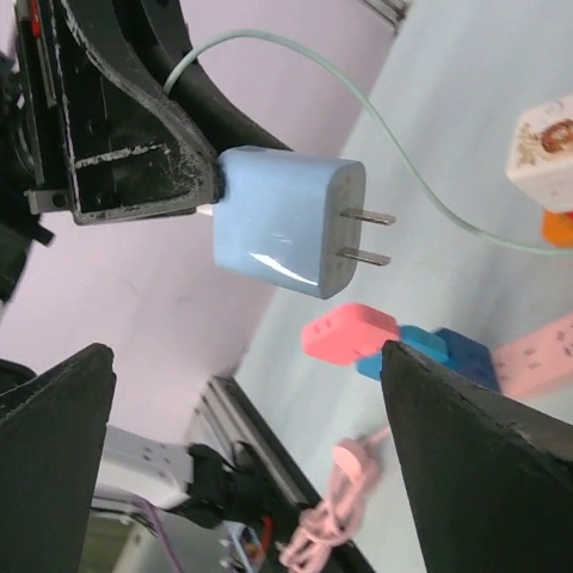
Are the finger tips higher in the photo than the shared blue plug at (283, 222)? no
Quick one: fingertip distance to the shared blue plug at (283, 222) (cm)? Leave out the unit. 3.8
